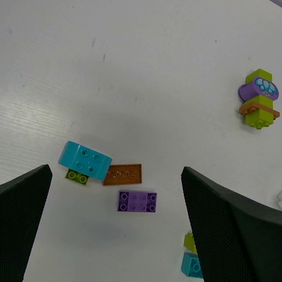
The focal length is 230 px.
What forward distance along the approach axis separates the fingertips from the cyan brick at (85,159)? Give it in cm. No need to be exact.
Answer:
8
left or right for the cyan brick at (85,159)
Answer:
left
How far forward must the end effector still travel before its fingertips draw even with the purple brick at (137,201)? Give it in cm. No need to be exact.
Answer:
8
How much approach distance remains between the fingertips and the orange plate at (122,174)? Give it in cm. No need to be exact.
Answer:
11
